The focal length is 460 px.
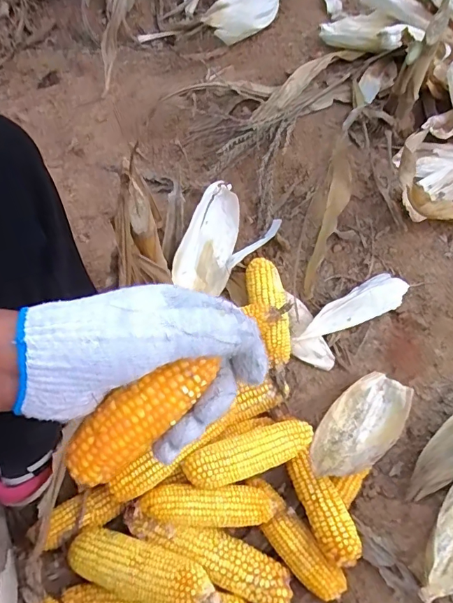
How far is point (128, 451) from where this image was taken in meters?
0.264

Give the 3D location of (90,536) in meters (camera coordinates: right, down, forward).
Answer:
(-0.163, 0.280, 0.581)

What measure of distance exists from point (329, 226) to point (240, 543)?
460 mm

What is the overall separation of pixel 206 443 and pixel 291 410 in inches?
5.74

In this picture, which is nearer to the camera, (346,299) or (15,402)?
(15,402)

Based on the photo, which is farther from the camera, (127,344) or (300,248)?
(300,248)

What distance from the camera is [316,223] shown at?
0.727m

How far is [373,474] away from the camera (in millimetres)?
635

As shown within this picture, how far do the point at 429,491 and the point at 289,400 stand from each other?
0.206 meters

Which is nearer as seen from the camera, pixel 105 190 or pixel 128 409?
pixel 128 409

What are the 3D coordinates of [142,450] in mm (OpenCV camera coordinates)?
(-47, 84, 270)

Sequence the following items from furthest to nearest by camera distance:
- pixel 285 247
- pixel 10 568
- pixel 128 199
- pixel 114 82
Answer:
1. pixel 114 82
2. pixel 285 247
3. pixel 10 568
4. pixel 128 199

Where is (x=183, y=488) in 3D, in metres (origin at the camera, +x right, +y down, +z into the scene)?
(-0.051, 0.220, 0.565)

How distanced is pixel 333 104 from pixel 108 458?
73.3 centimetres

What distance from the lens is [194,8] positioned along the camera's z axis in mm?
976

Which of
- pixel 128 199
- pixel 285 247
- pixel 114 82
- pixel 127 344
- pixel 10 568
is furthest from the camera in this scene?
pixel 114 82

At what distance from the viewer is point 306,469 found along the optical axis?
0.587 metres

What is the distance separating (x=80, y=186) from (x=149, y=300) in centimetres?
55.0

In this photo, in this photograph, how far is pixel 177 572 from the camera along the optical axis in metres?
0.520

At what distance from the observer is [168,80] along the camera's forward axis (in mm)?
867

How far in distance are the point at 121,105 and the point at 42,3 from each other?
1.360ft

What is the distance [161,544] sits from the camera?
57.0cm

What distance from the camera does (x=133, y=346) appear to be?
240 millimetres
